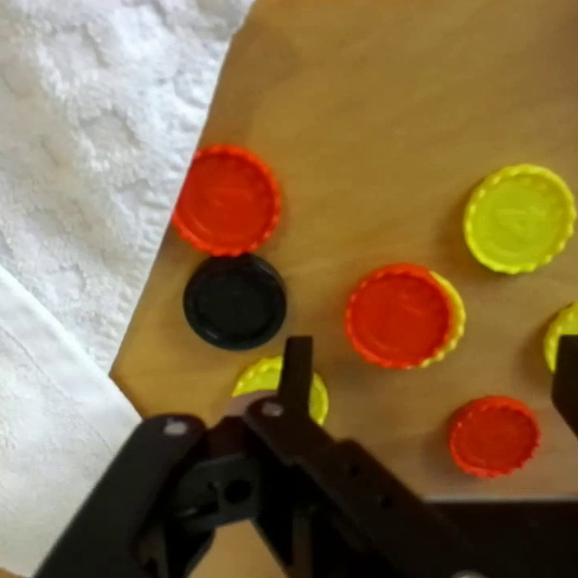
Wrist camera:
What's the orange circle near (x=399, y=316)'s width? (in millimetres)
33

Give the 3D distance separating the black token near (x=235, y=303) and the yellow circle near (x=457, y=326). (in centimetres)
6.8

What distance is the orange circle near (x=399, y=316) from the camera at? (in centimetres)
18.3

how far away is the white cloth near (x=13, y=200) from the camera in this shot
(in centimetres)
16.4

